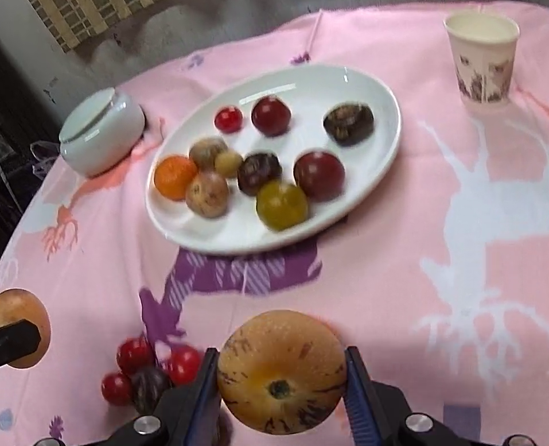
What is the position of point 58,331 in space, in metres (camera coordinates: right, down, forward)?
(-0.238, 0.110, 0.320)

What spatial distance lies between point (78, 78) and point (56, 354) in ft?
4.099

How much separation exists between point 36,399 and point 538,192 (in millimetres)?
510

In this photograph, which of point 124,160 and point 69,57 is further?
point 69,57

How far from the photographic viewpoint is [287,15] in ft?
3.002

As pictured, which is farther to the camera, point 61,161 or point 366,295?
point 61,161

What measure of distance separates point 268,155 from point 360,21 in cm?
32.3

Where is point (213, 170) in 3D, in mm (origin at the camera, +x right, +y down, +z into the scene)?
(-61, -54, 349)

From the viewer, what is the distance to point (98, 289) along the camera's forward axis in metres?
0.332

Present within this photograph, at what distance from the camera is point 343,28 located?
459 millimetres

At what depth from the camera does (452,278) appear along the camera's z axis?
21.3cm

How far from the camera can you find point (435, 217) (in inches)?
9.64

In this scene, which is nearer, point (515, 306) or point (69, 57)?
point (515, 306)

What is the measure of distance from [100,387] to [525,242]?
0.364 metres

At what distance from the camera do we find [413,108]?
1.051 feet

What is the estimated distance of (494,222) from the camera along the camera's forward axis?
0.221m

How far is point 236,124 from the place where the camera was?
38.5cm

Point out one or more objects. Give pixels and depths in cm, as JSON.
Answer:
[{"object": "paper cup", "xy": [485, 60], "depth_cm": 24.4}, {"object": "white plate", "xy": [364, 89], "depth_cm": 33.3}, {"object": "speckled yellow-brown fruit", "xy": [284, 381], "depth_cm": 9.6}, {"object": "lidded white ceramic jar", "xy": [100, 132], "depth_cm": 43.3}]
